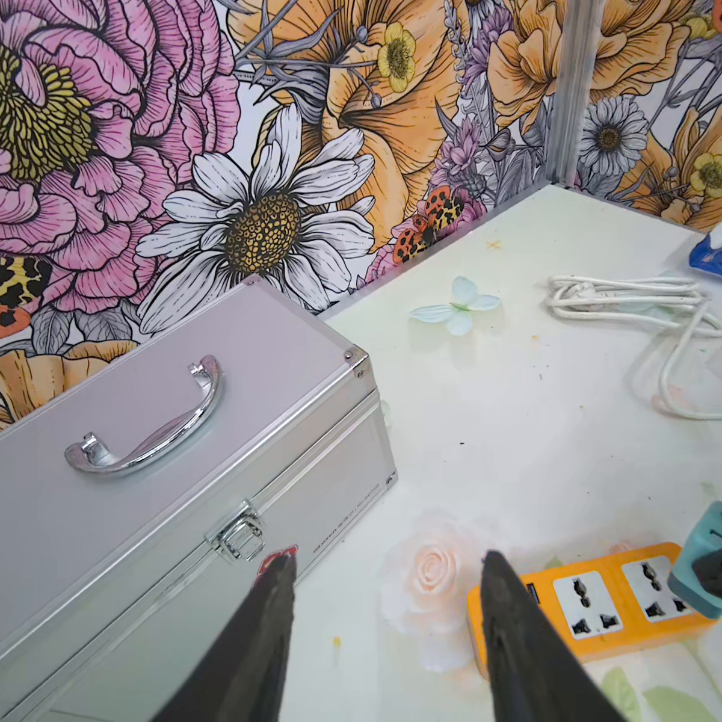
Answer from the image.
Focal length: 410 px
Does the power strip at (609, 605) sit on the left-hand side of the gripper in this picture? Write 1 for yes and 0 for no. 0
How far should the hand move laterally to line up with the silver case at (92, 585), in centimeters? left: 14.5
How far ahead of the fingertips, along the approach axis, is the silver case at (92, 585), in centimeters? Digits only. 6.5
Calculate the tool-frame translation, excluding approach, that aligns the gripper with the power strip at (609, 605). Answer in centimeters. right: 14.7 and down: 17.9
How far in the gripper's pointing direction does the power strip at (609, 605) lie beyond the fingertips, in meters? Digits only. 0.108
